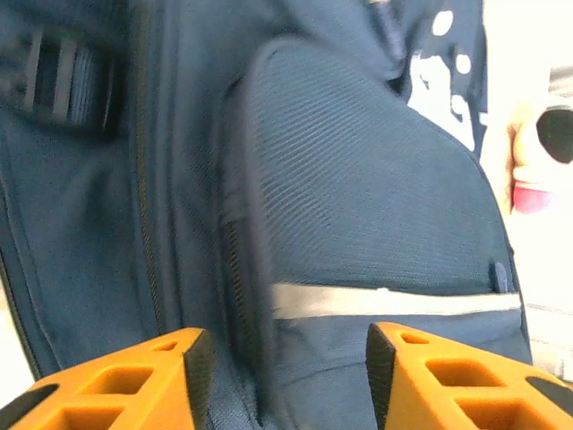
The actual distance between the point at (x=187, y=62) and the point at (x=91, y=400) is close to 10.1 cm.
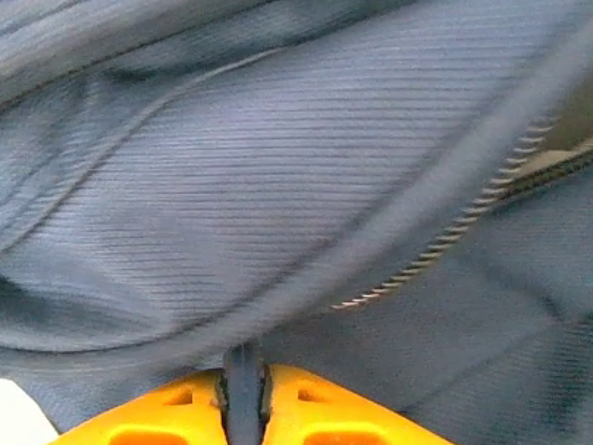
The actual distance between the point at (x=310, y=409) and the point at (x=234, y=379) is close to 1.2 cm.
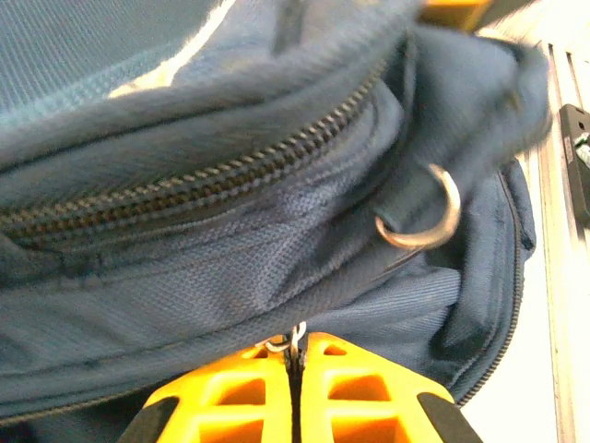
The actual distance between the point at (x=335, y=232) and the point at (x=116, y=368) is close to 5.6 cm.
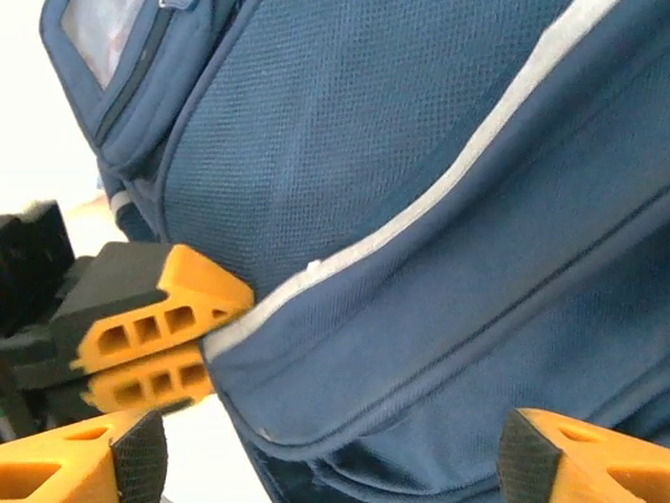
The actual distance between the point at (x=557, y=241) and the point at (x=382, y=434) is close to 8.1 cm.
